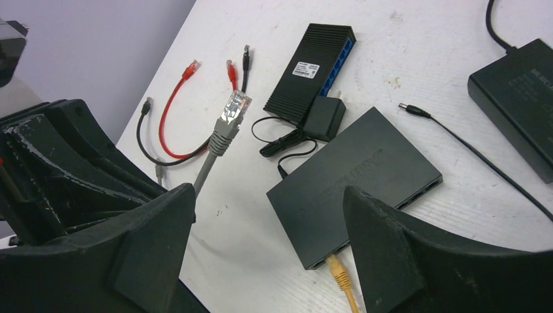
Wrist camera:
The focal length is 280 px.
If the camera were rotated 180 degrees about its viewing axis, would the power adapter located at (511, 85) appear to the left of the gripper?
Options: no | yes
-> yes
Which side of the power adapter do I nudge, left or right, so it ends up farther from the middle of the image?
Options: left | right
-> left
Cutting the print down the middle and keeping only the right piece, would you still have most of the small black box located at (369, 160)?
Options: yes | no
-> yes
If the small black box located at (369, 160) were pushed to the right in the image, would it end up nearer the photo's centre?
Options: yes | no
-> no
